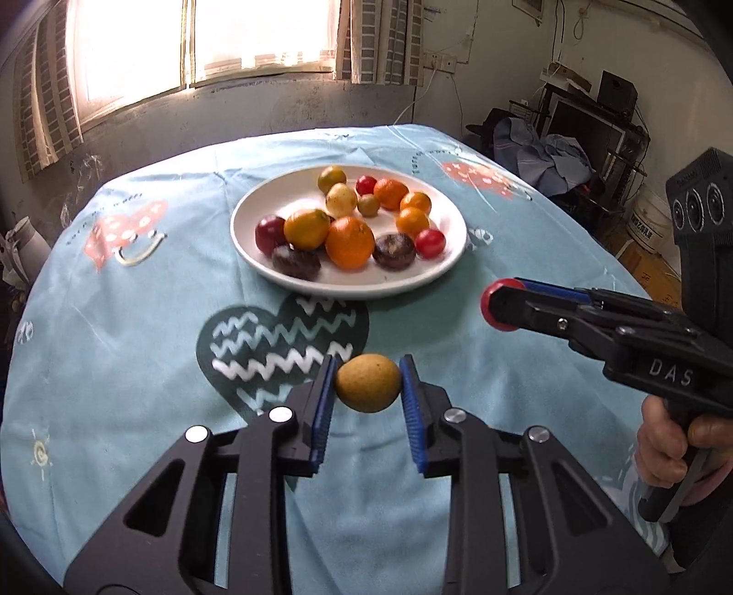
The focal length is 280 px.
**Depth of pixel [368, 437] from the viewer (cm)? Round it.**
17 centimetres

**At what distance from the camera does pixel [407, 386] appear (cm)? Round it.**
10 centimetres

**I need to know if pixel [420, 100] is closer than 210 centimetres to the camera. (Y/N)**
Y

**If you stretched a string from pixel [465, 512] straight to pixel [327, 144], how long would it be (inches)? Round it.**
21 inches

